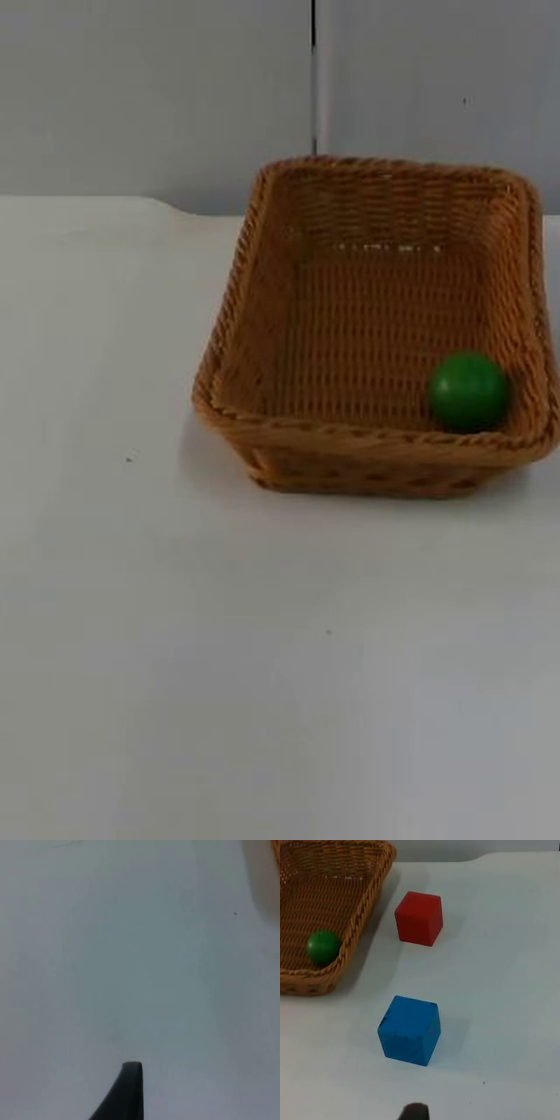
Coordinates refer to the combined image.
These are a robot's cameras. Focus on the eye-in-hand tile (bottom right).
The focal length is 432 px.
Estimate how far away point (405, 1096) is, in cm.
43.9
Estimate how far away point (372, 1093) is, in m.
0.443
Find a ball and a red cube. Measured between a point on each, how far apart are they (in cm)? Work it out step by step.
Ball: pixel (323, 945), depth: about 52.6 cm
Red cube: pixel (419, 917), depth: about 55.1 cm
Offset across the image: about 12.1 cm
Depth offset = 55.1 - 52.6 = 2.5 cm
Straight-line distance = sqrt(offset across the image^2 + depth offset^2) = sqrt(12.1^2 + 2.5^2) = 12.4 cm
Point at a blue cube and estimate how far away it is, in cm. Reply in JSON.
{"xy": [410, 1030], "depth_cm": 42.9}
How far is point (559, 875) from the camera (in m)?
0.670
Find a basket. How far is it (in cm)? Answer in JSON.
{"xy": [363, 901], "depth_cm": 55.6}
